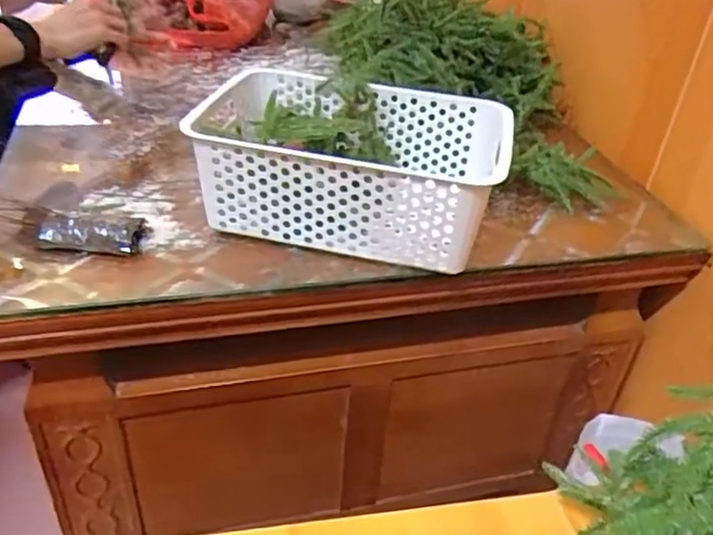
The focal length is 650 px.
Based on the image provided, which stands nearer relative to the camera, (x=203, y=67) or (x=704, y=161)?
(x=704, y=161)

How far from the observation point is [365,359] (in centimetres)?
74.8

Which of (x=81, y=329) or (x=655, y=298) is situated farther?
(x=655, y=298)

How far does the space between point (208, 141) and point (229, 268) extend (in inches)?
4.95

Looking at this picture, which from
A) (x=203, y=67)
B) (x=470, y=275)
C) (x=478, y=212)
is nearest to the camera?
(x=478, y=212)

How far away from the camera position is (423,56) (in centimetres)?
92.0

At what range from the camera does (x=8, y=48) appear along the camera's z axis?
720 mm

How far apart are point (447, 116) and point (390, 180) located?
0.204 metres

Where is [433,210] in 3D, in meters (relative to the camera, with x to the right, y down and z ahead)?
(0.072, -0.053, 0.599)

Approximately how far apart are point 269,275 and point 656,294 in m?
0.481

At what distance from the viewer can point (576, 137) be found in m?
1.097

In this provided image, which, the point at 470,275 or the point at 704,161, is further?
the point at 704,161

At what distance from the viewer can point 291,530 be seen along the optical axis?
0.442 meters

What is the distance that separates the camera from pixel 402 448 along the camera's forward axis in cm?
89.1

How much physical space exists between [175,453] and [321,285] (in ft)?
0.993

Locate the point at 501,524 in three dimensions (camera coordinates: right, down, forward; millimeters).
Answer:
(101, 179, 451)

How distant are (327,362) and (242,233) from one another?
17.9 centimetres

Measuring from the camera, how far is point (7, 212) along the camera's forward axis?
652 millimetres

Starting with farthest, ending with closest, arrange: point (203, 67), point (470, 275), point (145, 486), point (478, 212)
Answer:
point (203, 67), point (145, 486), point (470, 275), point (478, 212)

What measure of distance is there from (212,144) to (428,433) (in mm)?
493

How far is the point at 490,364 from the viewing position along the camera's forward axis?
80.4cm

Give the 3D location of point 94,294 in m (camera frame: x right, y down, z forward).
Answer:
(-0.241, 0.025, 0.595)

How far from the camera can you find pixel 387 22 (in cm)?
97.5
